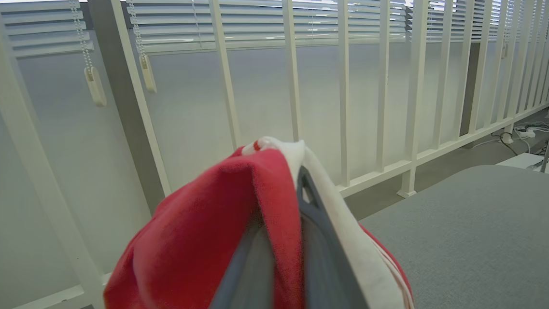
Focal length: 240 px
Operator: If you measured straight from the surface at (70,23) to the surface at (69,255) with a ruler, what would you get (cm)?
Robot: 49.6cm
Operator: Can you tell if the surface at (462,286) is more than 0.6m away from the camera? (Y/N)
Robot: N
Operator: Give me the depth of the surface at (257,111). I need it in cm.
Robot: 76.2cm
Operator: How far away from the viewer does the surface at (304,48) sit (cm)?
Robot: 74.8cm
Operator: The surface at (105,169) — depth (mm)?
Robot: 630mm
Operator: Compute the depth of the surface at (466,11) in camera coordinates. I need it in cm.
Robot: 97.0cm
